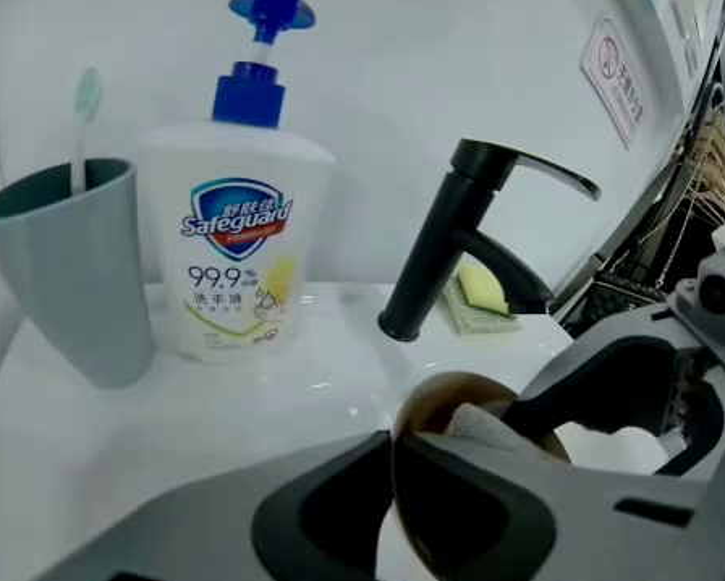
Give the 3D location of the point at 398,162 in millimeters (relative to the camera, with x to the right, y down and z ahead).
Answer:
(35, -131, 235)

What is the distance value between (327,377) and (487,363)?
0.184m

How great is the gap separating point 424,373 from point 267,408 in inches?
5.43

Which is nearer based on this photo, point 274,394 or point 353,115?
point 274,394

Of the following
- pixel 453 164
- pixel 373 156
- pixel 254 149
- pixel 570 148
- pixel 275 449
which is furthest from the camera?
pixel 570 148

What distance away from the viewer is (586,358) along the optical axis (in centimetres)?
9.3

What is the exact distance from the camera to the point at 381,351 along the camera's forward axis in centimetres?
21.5

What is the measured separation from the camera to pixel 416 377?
0.207m

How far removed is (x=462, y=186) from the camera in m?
0.155

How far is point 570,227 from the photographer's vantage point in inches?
14.37

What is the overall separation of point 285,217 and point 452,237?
114 mm

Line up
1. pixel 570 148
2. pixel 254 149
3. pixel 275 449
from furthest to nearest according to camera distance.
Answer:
pixel 570 148 > pixel 275 449 > pixel 254 149

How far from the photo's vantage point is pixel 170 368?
145 mm

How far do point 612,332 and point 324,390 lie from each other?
19.0 cm

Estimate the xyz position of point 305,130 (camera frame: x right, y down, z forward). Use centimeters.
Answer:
(-5.1, -13.8, 19.4)

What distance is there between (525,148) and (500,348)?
0.877 feet

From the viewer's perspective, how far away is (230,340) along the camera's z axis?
14.6cm

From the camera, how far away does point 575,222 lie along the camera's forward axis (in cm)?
36.1

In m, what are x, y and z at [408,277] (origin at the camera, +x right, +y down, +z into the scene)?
(0.039, -0.011, 0.205)

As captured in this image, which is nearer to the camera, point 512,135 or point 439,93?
point 439,93

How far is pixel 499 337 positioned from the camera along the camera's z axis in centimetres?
28.5

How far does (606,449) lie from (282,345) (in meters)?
0.425

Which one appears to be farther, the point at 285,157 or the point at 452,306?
the point at 452,306
